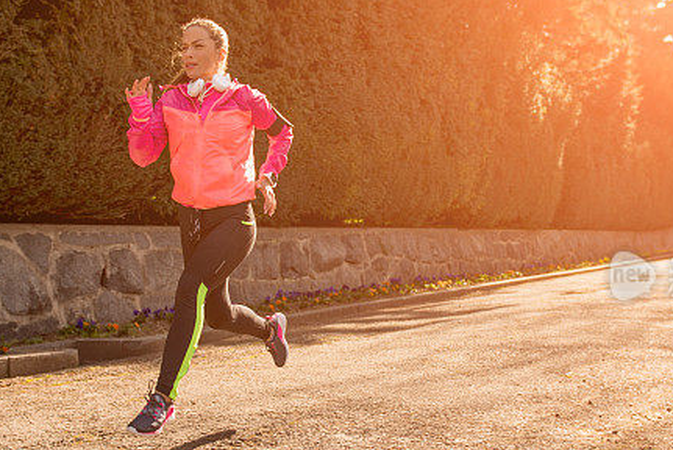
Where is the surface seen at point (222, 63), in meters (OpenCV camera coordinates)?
(-0.66, -0.93, 4.50)

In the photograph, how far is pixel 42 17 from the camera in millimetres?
7581

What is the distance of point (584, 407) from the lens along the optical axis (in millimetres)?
4840

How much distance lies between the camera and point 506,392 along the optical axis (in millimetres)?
5256

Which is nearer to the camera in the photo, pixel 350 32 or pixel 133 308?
pixel 133 308

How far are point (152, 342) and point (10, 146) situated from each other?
2222mm

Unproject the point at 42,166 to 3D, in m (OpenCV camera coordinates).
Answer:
(-2.82, -0.55, 7.38)

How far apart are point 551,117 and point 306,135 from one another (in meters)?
10.1

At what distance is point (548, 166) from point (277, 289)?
10.8m

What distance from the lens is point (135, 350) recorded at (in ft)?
23.6

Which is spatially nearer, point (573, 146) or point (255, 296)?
point (255, 296)

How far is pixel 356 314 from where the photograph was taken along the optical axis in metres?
10.3

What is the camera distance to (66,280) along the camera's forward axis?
7756mm

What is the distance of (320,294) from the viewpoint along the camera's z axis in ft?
36.2

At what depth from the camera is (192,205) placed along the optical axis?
433cm

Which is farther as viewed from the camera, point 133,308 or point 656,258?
point 656,258

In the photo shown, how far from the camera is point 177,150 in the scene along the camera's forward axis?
172 inches

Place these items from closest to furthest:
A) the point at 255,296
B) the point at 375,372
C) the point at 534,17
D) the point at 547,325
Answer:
1. the point at 375,372
2. the point at 547,325
3. the point at 255,296
4. the point at 534,17

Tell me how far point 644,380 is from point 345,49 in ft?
25.9

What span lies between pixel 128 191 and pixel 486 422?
5.32 meters

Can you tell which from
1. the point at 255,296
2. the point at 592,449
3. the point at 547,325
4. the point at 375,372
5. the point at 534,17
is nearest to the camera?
the point at 592,449

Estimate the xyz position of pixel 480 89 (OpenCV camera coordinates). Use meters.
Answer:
(2.98, -2.79, 16.18)

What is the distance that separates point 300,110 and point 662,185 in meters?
22.1
